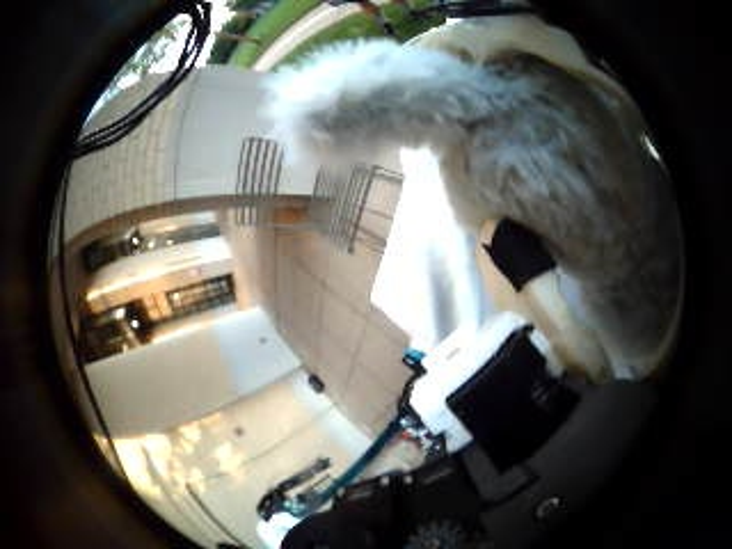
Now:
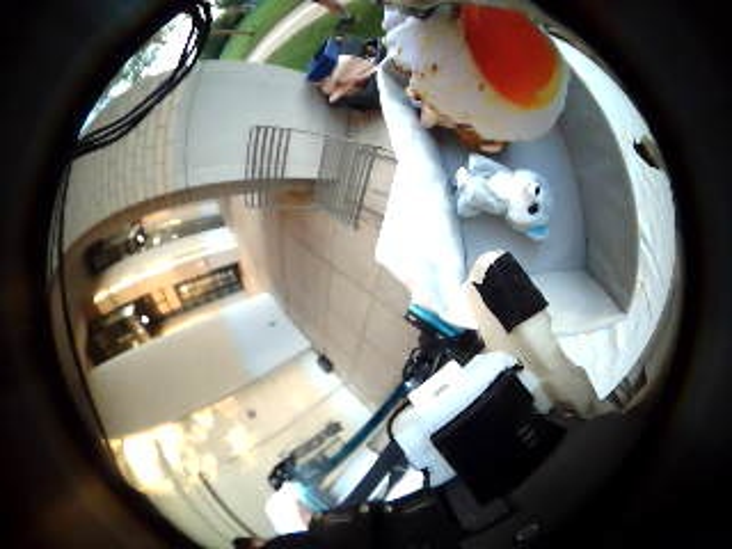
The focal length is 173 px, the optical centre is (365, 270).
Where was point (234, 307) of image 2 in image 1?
[225, 320]
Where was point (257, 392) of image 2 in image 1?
[246, 409]
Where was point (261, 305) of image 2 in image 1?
[253, 320]
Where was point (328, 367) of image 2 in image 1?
[319, 387]
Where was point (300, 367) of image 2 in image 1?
[291, 386]
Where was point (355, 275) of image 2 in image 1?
[349, 297]
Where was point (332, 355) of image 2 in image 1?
[324, 375]
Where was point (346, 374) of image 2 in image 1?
[338, 395]
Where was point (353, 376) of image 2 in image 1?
[345, 397]
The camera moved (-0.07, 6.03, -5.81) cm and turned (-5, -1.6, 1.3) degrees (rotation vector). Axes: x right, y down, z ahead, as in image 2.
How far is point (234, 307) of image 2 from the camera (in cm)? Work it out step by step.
Match in image 1: (225, 320)
Lens distortion: too large to triangulate
Depth by eye ≈ 350.7 cm
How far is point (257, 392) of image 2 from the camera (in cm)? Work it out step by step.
Match in image 1: (246, 409)
Lens distortion: too large to triangulate
Depth by eye ≈ 219.9 cm
